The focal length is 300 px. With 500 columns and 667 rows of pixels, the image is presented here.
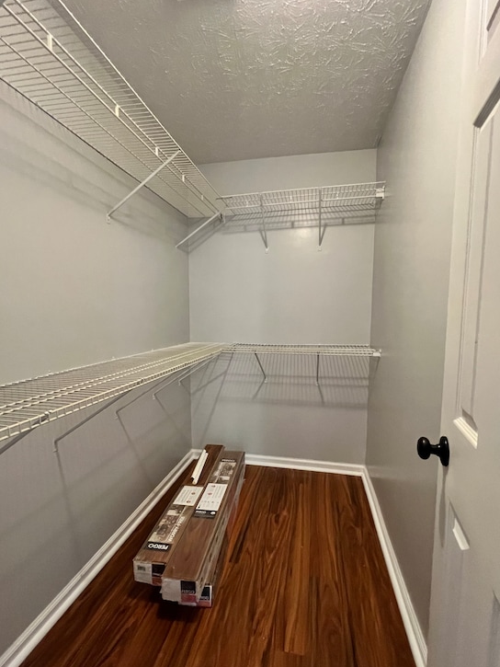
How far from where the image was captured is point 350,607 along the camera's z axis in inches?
47.0

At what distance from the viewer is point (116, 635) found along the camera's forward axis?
42.8 inches

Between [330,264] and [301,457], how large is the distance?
148cm

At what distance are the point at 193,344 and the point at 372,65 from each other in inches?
73.7

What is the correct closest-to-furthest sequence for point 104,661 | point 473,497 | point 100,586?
point 473,497
point 104,661
point 100,586

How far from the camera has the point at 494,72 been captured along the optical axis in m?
0.53

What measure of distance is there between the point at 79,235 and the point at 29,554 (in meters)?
1.24

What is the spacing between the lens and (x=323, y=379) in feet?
7.18

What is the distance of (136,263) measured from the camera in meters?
1.69

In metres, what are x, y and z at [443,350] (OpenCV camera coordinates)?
(0.58, 0.05, 0.89)

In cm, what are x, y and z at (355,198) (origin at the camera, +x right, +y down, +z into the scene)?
(71, -90, 201)

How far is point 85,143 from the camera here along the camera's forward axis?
4.31 feet

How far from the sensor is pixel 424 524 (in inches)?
39.7

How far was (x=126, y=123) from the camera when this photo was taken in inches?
46.0

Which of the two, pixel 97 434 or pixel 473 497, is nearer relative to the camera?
pixel 473 497

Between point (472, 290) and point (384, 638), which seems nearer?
point (472, 290)

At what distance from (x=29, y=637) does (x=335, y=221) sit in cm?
258

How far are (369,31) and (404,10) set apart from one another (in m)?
0.13

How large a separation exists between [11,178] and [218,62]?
0.99m

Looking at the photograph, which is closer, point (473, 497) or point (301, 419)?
point (473, 497)

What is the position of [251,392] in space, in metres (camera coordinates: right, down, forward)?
(0.01, 0.47, 2.33)

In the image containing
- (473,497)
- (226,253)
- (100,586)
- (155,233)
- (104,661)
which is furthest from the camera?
(226,253)

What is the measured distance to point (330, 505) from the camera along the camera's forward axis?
184 centimetres
